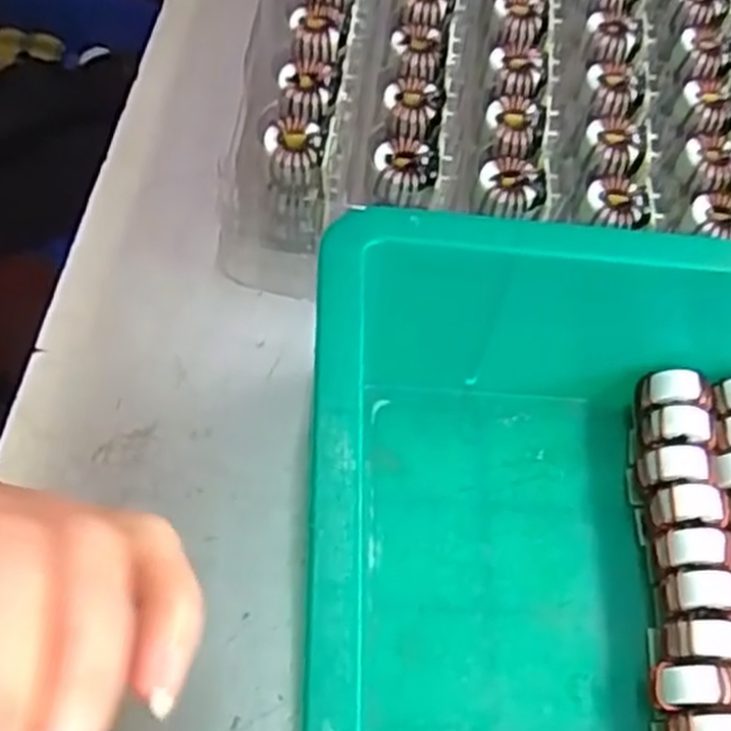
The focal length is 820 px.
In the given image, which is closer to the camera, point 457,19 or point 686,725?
point 686,725

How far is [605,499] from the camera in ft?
0.97

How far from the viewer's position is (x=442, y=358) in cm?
29.5

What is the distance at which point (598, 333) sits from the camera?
0.929 ft

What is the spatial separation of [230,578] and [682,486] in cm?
15.7

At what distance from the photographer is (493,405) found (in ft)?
1.03

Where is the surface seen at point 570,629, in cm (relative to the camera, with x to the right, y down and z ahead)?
(7.0, 9.1, 26.8)

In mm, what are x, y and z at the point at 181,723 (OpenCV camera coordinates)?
(-57, 113, 245)

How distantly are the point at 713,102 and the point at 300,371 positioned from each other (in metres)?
0.21

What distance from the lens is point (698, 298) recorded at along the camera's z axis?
26.7 cm

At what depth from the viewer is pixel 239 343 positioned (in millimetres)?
322

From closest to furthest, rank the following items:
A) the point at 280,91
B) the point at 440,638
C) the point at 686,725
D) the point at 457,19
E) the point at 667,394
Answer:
the point at 686,725 → the point at 440,638 → the point at 667,394 → the point at 280,91 → the point at 457,19

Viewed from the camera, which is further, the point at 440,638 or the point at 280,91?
the point at 280,91

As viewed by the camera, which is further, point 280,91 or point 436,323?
point 280,91

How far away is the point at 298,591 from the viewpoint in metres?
0.27

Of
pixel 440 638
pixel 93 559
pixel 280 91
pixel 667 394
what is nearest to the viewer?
pixel 93 559

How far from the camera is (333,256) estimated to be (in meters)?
0.25

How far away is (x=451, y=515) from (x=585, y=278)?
93 millimetres

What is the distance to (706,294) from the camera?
265 mm

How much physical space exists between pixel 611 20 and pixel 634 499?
0.689 ft

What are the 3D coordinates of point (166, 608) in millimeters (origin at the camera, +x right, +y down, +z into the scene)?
(-36, 45, 146)

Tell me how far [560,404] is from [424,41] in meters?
0.16

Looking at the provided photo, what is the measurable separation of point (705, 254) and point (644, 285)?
2.0 centimetres
